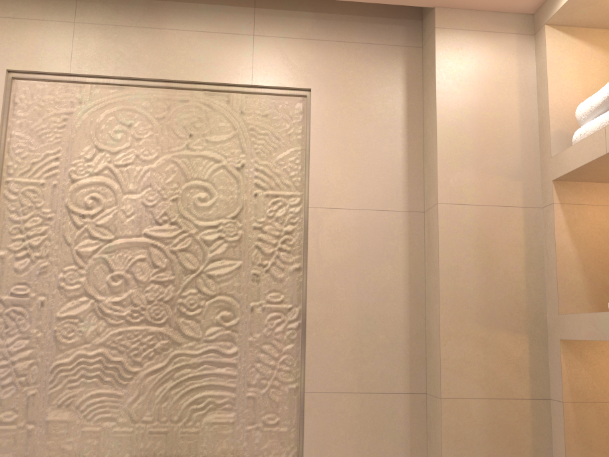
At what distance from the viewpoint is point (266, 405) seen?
78.5 inches

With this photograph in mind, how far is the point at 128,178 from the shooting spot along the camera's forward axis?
2085 millimetres

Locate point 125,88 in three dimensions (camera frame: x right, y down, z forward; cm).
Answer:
(-64, -50, 214)

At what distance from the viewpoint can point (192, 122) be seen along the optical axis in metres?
2.14

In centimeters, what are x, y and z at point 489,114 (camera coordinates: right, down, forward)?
(65, -40, 206)

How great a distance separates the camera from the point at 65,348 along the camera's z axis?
1963 millimetres

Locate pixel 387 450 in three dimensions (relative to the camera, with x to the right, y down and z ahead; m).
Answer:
(0.28, 0.75, 1.98)

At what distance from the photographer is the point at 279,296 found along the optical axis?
206 centimetres

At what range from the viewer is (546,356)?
1.93 meters

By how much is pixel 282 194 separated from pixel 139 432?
36.9 inches

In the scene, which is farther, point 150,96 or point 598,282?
point 150,96

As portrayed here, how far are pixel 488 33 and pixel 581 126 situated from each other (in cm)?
51

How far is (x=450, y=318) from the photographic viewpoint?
6.32 feet

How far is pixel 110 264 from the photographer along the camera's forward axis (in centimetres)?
202

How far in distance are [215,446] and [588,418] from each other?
47.4 inches

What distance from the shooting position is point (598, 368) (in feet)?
6.12

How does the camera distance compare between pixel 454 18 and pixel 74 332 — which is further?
pixel 454 18

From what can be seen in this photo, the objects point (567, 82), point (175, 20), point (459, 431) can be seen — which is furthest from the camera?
point (175, 20)

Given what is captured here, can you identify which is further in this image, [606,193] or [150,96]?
[150,96]

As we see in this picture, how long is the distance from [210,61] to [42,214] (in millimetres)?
797

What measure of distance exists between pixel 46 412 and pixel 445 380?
130cm

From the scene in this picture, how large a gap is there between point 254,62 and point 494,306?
1.21m

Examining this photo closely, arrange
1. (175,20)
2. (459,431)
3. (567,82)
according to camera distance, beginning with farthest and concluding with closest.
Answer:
(175,20) > (567,82) > (459,431)
